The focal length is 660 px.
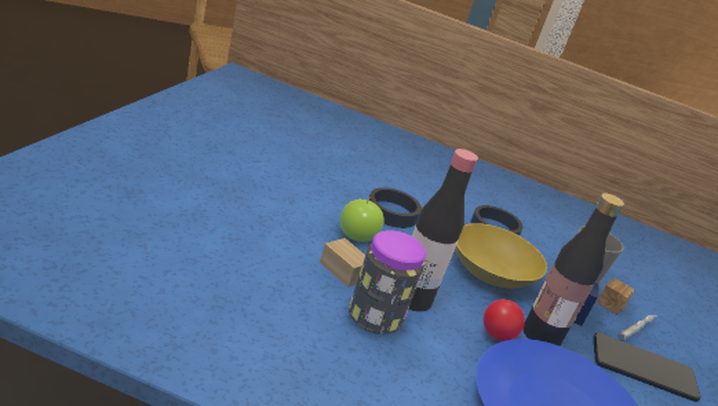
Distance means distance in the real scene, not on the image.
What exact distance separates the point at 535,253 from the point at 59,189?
717 mm

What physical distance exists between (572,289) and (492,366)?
15.3 centimetres

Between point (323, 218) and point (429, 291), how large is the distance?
9.71 inches

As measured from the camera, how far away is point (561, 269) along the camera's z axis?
86.3cm

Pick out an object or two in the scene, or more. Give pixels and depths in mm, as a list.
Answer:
- block (342,260): 914 mm
- jar (387,282): 798 mm

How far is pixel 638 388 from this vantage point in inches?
34.67

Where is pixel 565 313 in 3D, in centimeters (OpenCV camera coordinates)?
(28.2, 15.0, 87.7)

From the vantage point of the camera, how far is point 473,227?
1085mm

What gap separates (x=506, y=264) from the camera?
1074 mm

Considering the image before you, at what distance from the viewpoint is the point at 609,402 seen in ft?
2.70

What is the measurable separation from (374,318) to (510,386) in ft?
0.63

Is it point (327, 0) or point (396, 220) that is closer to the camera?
point (396, 220)

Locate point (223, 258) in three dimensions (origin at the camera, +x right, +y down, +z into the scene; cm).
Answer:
(-18.0, 7.5, 90.2)

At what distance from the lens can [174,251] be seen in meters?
0.89

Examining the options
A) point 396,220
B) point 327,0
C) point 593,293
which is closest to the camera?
point 593,293

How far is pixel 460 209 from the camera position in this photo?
0.84m

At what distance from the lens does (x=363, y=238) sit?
100.3 cm
